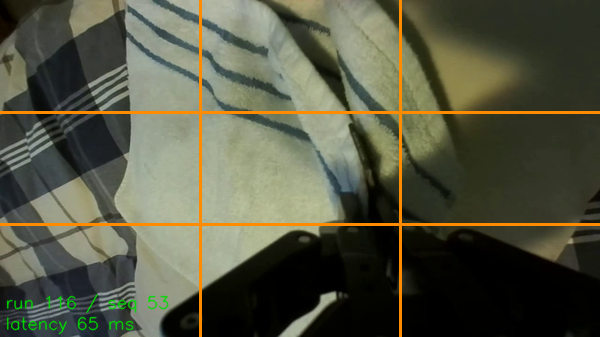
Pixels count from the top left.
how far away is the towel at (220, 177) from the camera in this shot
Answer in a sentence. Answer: From where the picture was taken, the towel at (220, 177) is about 309 millimeters away.
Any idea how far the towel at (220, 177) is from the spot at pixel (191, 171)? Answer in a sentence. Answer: The spot at pixel (191, 171) lies at a distance from the towel at (220, 177) of about 47 millimeters.
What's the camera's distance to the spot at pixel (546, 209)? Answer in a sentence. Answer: The distance between the lens and the spot at pixel (546, 209) is 249 millimeters.
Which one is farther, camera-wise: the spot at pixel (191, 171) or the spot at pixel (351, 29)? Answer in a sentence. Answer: Of the spot at pixel (191, 171) and the spot at pixel (351, 29), the more distant from the viewpoint is the spot at pixel (191, 171).
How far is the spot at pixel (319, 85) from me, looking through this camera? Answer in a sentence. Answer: From the lens, the spot at pixel (319, 85) is about 187 millimeters away.
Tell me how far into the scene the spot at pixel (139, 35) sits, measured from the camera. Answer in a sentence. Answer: The spot at pixel (139, 35) lies at roughly 329 millimeters from the camera.
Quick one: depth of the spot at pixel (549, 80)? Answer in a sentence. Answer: The spot at pixel (549, 80) is at a depth of 210 millimeters.
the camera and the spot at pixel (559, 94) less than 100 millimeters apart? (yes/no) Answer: no
